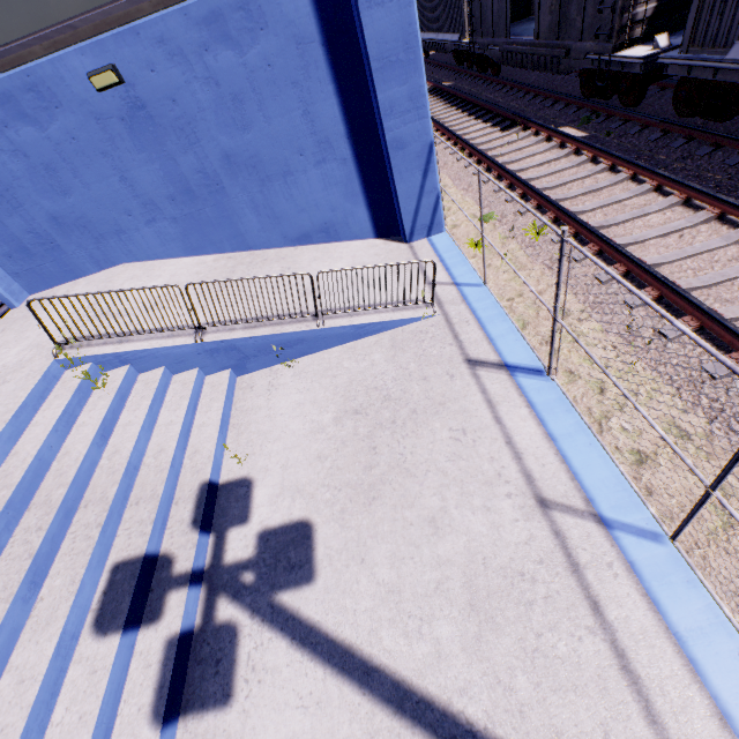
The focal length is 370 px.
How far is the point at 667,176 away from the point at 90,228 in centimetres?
1208

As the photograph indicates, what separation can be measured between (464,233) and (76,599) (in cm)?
906

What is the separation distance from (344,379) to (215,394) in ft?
7.56

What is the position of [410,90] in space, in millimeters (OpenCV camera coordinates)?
(765, -5203, 6895)

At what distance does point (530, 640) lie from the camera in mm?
3266

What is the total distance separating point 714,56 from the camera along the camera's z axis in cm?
777

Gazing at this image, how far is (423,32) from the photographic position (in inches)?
1009

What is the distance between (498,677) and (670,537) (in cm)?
204

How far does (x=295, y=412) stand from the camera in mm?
5973

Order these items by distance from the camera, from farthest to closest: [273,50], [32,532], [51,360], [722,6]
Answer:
[722,6]
[273,50]
[51,360]
[32,532]

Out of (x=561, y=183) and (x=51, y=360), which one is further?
(x=561, y=183)

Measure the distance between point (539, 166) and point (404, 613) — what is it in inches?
427

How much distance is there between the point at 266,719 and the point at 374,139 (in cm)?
923

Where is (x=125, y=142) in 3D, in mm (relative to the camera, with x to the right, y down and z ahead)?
(-4761, -4423, 7203)

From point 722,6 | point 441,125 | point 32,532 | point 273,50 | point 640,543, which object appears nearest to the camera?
point 640,543

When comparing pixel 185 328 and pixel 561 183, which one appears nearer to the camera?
pixel 185 328

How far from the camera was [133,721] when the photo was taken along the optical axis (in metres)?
3.42

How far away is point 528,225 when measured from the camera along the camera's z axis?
8.02 m

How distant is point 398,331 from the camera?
6699 millimetres

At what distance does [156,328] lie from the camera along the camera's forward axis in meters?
6.32

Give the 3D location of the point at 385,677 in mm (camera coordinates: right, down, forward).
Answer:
(141, 2793, 3354)

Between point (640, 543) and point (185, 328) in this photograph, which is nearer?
point (640, 543)

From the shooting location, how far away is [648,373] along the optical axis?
15.9ft
